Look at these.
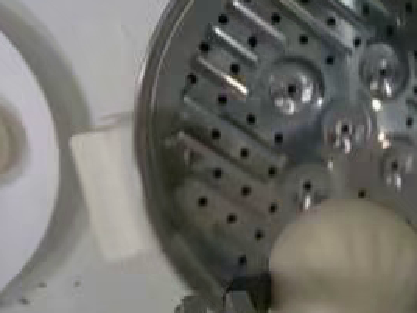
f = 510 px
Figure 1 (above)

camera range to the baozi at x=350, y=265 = 0.209 m
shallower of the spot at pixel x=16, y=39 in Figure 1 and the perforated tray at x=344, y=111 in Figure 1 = the perforated tray at x=344, y=111 in Figure 1
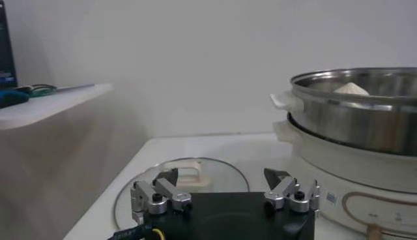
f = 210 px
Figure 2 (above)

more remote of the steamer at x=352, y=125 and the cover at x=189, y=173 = the cover
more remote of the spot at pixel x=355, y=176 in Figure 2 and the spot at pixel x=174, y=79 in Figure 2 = the spot at pixel x=174, y=79 in Figure 2
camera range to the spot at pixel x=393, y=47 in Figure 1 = 0.366 m
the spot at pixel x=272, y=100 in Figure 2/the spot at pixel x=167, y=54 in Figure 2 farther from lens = the spot at pixel x=167, y=54 in Figure 2
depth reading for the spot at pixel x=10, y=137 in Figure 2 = 0.812 m
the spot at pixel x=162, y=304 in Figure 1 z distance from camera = 0.541 m
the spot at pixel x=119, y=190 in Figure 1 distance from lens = 0.312 m
